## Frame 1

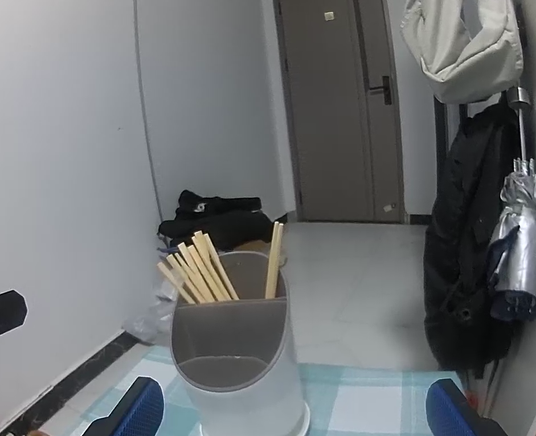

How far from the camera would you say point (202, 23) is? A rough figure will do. 181 centimetres
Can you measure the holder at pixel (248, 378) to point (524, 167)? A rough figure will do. 46 centimetres
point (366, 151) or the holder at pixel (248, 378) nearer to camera the holder at pixel (248, 378)
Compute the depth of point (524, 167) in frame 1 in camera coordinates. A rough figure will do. 40 centimetres
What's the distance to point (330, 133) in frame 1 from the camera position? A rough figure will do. 261 centimetres
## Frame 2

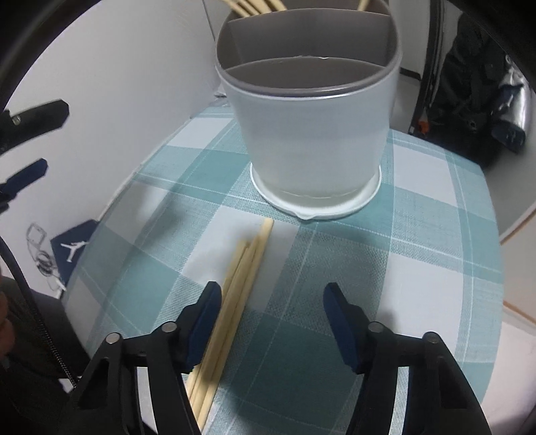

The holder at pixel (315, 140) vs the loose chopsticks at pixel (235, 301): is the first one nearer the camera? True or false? true
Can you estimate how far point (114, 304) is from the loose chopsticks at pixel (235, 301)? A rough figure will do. 12 centimetres
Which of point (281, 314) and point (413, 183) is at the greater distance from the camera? point (413, 183)
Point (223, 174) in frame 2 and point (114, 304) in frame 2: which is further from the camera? point (223, 174) in frame 2
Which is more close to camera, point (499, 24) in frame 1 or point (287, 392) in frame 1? point (287, 392) in frame 1
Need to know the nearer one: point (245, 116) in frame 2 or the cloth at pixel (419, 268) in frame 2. point (245, 116) in frame 2
